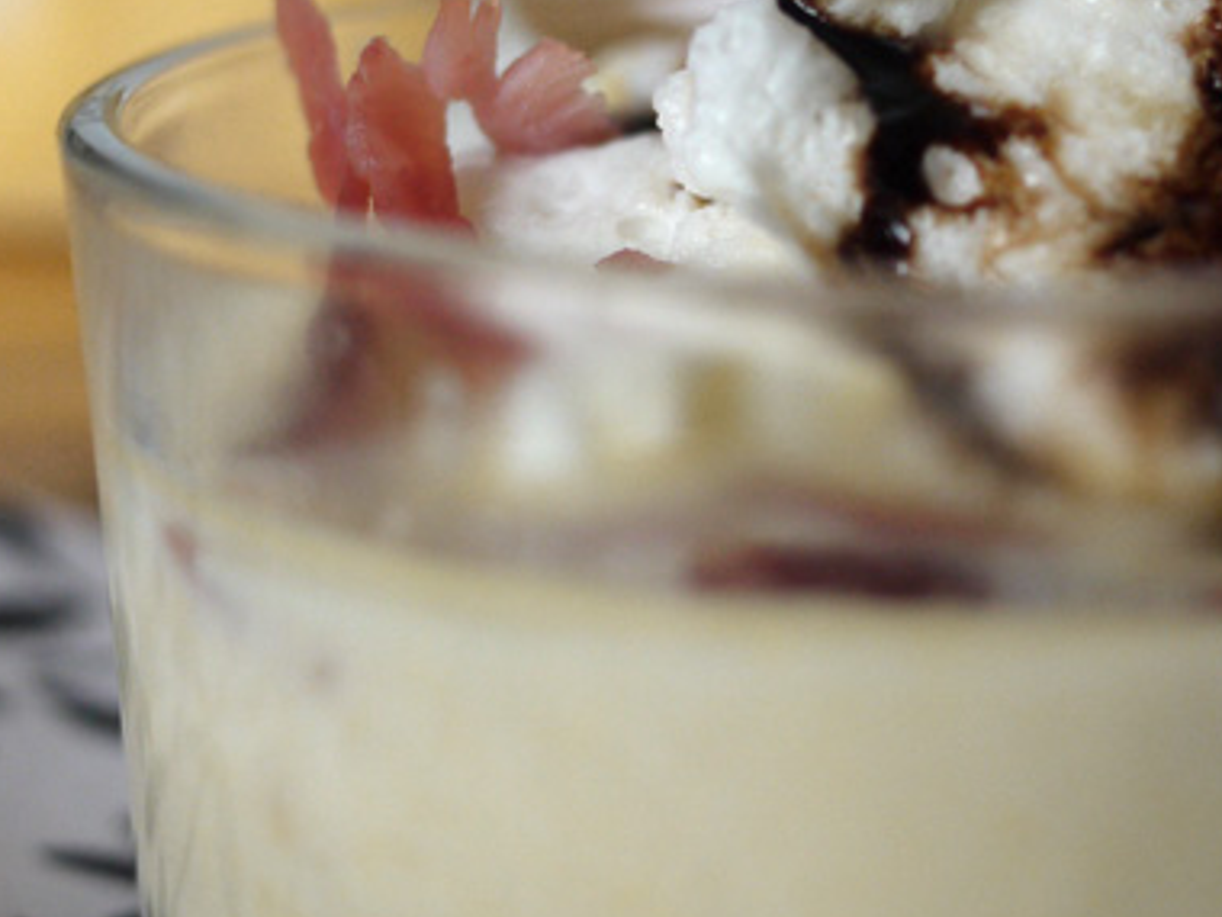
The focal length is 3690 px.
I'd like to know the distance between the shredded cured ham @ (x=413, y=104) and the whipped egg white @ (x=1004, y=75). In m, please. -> 0.031m
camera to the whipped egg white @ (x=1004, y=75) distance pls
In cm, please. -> 17.5cm
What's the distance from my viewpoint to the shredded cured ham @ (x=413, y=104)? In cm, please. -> 18.7cm
